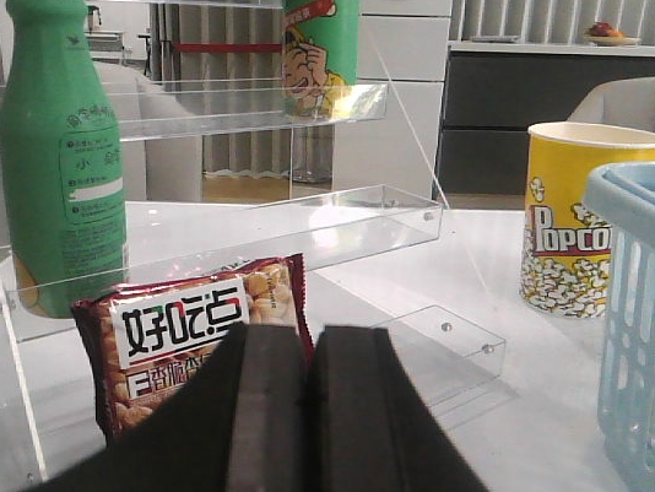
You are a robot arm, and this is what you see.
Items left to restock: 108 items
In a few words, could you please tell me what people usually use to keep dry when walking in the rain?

An umbrella or raincoat

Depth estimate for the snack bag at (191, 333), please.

About 34.0 cm

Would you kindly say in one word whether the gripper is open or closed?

Closed

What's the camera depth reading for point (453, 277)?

About 68.7 cm

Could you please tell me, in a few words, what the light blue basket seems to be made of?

Plastic

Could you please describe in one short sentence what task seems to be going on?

The robot seems to be handling snacks and drinks around a display shelf.

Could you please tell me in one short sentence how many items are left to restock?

There are 108 items left to restock.

